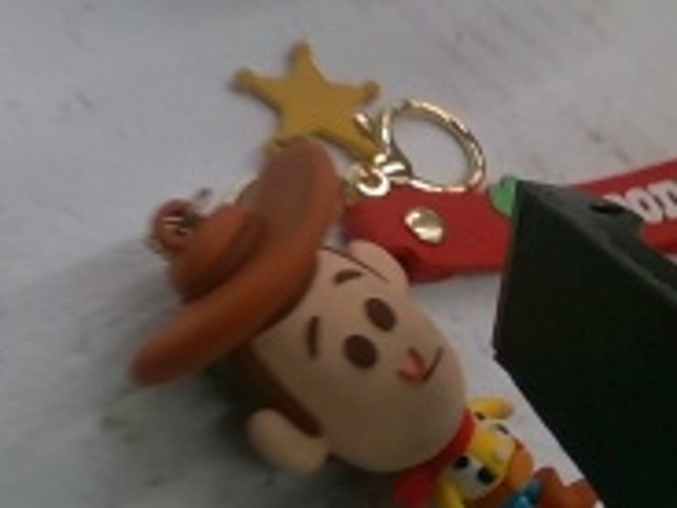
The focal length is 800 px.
The camera's distance to the spot at [450, 506] comes out to 12 cm.
The keychain seen at [347, 347] sits 11 cm from the camera.
A straight line from the keychain seen at [347, 347] to the spot at [612, 38] would be 15 cm long.
The 3D distance between the spot at [450, 506] and the spot at [553, 86] comes to 11 cm.
Taking depth into account, the spot at [550, 145] and the spot at [45, 322] are 12 cm apart.
From where the picture was taken, the spot at [553, 86] is about 20 cm away.
The spot at [550, 145] and the spot at [612, 38] differ in depth, and the closer of them is the spot at [550, 145].
The camera's distance to the spot at [45, 322] comes out to 12 cm.
